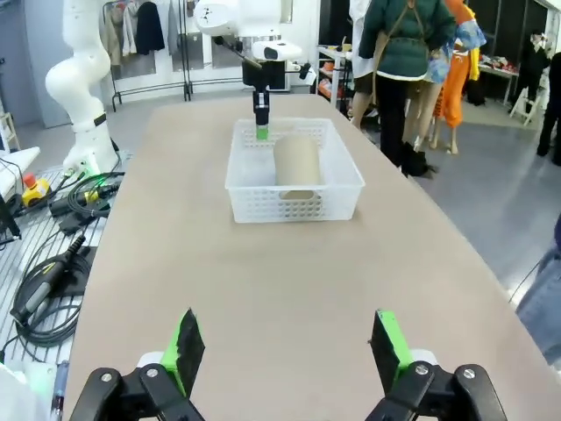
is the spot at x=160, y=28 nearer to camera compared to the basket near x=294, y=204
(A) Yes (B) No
(B)
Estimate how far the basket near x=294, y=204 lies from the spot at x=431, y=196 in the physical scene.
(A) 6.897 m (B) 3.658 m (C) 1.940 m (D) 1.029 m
(C)
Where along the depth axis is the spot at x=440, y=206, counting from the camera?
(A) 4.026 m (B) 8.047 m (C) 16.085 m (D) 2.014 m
(D)
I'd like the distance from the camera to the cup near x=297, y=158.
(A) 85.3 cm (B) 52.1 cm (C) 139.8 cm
(B)
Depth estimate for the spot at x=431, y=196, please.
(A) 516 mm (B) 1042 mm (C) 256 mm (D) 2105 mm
(D)
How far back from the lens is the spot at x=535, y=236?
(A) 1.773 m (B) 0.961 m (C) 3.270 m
(A)
